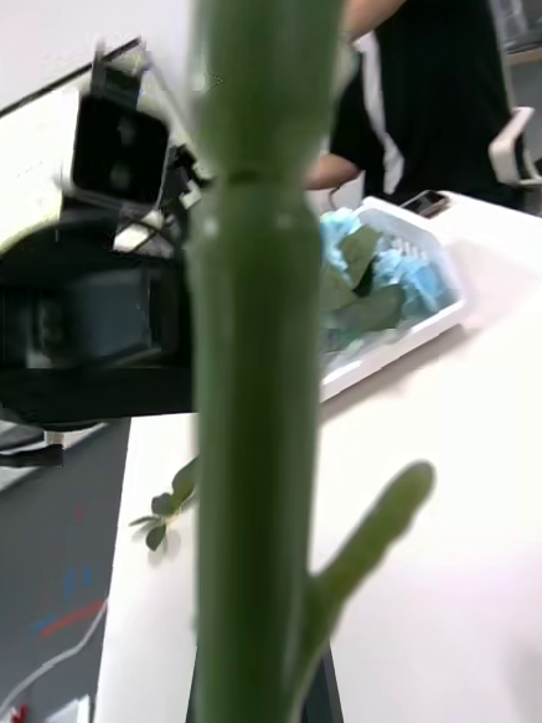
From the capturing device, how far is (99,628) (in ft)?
5.041

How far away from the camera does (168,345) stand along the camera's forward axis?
0.179 metres

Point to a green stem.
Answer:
[253,381]

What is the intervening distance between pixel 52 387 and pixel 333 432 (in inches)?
17.61

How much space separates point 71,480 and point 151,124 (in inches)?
96.29

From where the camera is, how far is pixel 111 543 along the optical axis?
1840 mm

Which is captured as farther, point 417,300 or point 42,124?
point 42,124

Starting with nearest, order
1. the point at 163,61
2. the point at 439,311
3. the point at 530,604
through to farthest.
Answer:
1. the point at 530,604
2. the point at 439,311
3. the point at 163,61

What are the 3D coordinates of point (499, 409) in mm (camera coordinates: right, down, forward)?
(223, 48, 482)

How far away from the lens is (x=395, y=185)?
50.80 inches

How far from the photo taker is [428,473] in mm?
446

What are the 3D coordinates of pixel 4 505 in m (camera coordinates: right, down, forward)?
(-1.418, 0.766, 2.515)

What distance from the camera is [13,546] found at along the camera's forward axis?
215.8 cm

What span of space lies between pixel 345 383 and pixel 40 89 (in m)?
1.700

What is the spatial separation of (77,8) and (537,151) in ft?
6.931

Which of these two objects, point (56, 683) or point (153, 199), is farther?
point (56, 683)

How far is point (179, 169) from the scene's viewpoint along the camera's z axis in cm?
100.3

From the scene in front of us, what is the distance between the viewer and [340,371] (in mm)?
597
